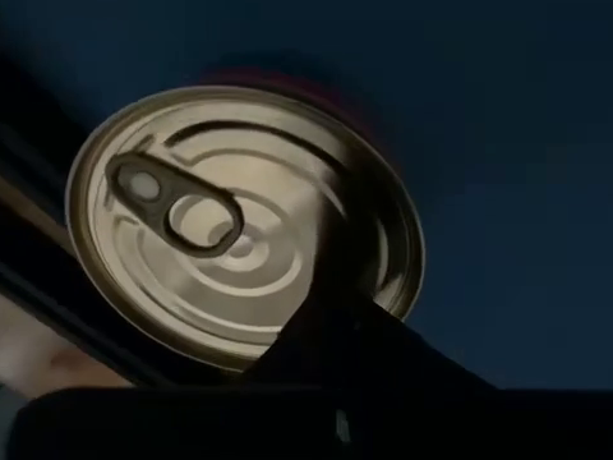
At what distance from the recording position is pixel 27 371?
8.84 inches

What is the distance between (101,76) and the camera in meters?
0.11

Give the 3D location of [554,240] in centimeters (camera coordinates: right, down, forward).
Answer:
(7.7, 0.3, 12.8)

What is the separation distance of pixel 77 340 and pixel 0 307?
43mm

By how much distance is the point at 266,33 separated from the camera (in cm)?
10.3

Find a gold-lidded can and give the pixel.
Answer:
(199, 219)

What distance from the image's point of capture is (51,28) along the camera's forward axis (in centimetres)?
10.8

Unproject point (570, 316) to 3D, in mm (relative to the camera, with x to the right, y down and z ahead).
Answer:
(94, 31, 147)

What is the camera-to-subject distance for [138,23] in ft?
0.34

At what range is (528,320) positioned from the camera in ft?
0.49

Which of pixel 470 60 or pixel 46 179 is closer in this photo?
pixel 470 60

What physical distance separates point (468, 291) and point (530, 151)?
5.5 centimetres

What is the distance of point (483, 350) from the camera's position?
0.536ft

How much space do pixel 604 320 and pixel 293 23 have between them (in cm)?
14.4

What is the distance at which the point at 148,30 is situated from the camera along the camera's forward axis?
106 millimetres

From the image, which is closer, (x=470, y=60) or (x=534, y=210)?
(x=470, y=60)

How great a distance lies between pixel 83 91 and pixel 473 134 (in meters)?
0.11

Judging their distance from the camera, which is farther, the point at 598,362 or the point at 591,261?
the point at 598,362
